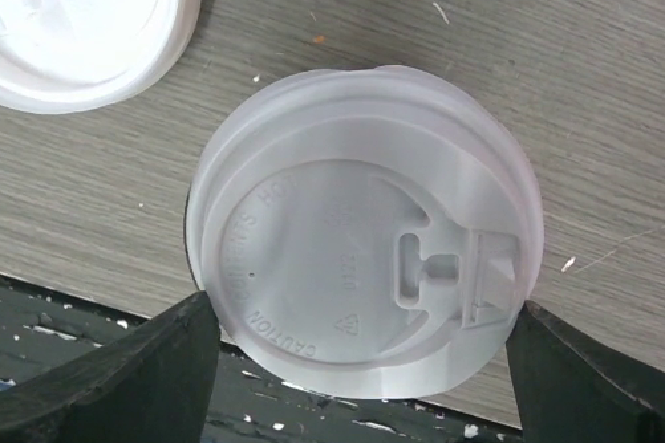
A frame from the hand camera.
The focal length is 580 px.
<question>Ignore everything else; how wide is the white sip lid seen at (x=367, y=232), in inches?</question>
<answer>approximately 3.3 in</answer>
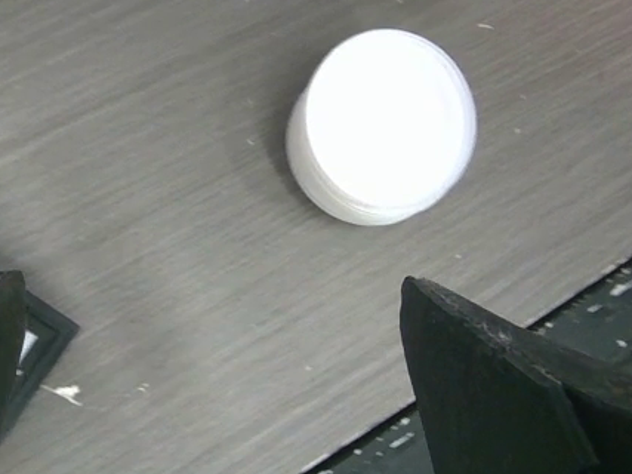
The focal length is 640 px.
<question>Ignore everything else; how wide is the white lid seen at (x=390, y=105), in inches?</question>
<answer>approximately 3.5 in</answer>
